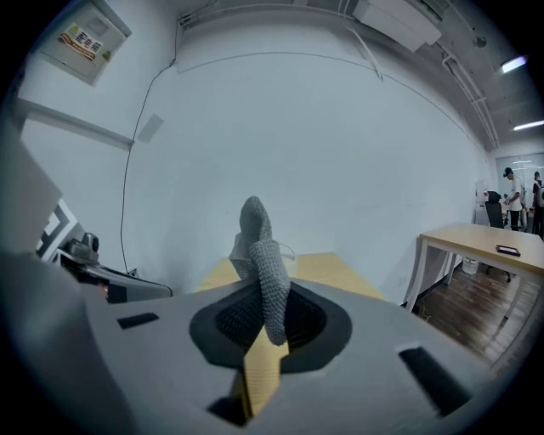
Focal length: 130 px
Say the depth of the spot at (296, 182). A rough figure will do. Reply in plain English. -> Maybe 0.62 meters.
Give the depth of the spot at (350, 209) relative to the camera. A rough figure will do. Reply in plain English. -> The camera is 0.63 meters from the spot at (350, 209).
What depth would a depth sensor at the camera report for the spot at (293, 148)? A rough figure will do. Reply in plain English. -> Approximately 0.60 meters.
